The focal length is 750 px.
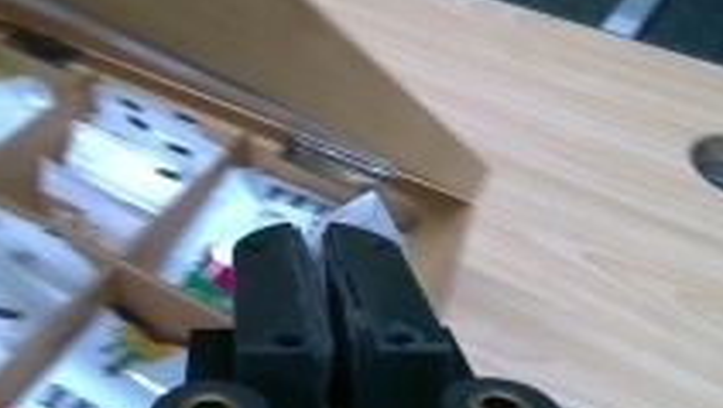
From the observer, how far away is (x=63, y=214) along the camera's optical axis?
24.3 cm

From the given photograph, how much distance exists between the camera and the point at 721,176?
38.4 cm

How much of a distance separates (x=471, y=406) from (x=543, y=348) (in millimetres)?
237

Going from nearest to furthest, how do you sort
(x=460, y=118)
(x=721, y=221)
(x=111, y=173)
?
(x=111, y=173)
(x=721, y=221)
(x=460, y=118)

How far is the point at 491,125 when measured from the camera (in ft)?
1.302

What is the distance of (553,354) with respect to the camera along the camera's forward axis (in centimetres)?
29.7

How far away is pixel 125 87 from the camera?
0.274 metres

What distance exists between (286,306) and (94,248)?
0.145m

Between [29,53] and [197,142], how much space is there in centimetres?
8.6

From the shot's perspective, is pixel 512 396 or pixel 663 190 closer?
pixel 512 396

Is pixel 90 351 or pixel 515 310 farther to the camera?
pixel 515 310

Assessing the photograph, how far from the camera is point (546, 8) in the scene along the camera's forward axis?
5.951 ft

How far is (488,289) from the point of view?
0.317m

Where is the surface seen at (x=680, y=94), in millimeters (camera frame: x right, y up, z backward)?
(168, 58, -430)

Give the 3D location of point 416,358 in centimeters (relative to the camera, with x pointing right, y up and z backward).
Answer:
(0.5, -1.6, -7.8)

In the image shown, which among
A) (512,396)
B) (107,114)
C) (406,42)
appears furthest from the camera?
(406,42)

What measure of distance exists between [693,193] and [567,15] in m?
1.516

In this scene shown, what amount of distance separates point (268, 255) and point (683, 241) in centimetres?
29.0

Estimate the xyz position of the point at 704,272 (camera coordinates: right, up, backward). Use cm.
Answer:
(14.2, -2.9, -33.6)

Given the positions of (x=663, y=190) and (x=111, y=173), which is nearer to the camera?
(x=111, y=173)

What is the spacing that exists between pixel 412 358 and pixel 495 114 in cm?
33.7

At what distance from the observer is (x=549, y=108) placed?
411mm

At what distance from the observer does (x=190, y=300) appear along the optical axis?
20.7 cm
